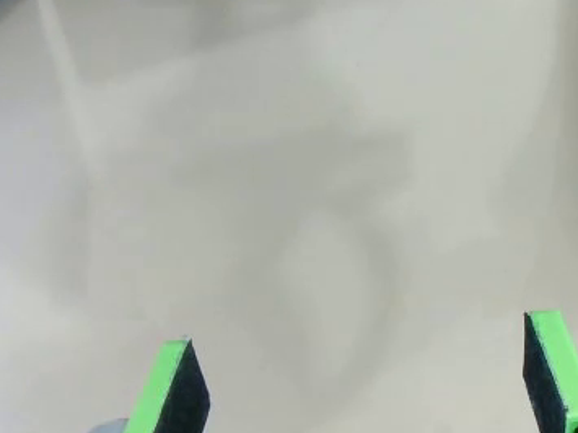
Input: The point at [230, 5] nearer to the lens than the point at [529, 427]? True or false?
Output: True.
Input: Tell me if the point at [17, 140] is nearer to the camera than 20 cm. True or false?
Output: False.
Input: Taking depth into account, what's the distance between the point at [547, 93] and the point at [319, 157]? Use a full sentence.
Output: The segment joining the point at [547, 93] and the point at [319, 157] has a length of 14.0 cm.
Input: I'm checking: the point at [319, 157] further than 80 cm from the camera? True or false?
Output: False.
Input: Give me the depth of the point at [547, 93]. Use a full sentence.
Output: The point at [547, 93] is at a depth of 31.7 cm.
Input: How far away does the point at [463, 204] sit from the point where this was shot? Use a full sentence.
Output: The distance from the camera to the point at [463, 204] is 33.3 cm.
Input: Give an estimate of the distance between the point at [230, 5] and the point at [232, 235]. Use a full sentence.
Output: The point at [230, 5] and the point at [232, 235] sit about 12.4 cm from each other.
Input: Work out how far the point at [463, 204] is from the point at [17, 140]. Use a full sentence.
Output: The 3D distance between the point at [463, 204] and the point at [17, 140] comes to 25.6 cm.
